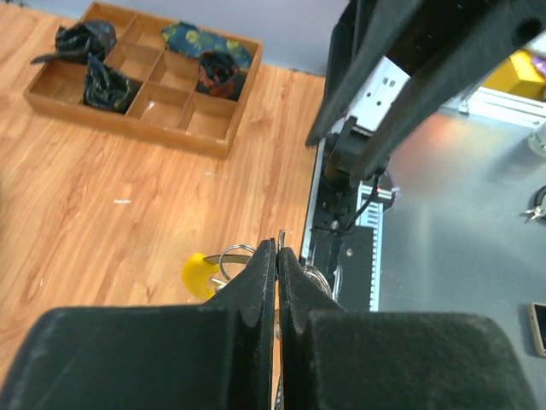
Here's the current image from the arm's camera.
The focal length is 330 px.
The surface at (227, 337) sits 4 centimetres from the camera.
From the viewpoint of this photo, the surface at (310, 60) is 75 centimetres away.
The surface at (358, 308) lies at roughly 50 centimetres from the camera.
